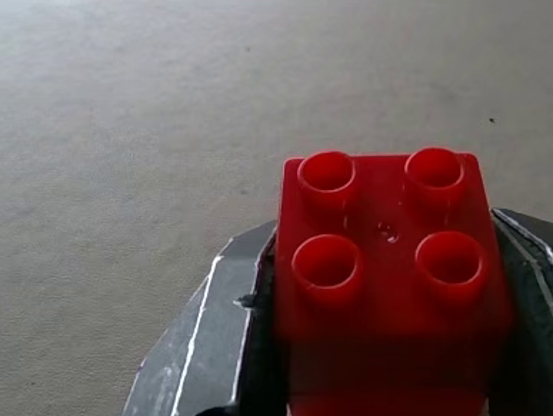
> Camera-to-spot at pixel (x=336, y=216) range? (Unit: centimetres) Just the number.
7.8
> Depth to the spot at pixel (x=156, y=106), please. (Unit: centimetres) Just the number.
15.9
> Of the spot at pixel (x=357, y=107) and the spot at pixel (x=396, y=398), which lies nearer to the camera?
spot at pixel (x=396, y=398)
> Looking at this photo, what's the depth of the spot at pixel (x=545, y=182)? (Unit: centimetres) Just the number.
12.7
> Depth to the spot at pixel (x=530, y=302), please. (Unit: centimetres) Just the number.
6.6
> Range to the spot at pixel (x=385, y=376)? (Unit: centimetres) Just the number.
7.6
